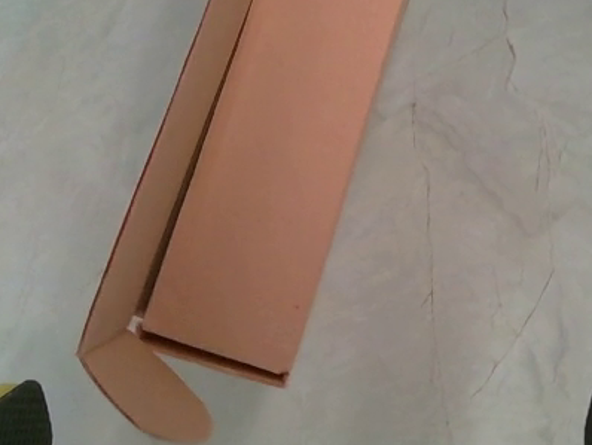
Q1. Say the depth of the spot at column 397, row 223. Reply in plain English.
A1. The camera is 274 millimeters from the spot at column 397, row 223.

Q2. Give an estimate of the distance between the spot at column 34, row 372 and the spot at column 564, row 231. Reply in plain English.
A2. Just about 291 millimeters.

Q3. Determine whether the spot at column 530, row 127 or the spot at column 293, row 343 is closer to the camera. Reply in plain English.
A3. The spot at column 293, row 343, it seems.

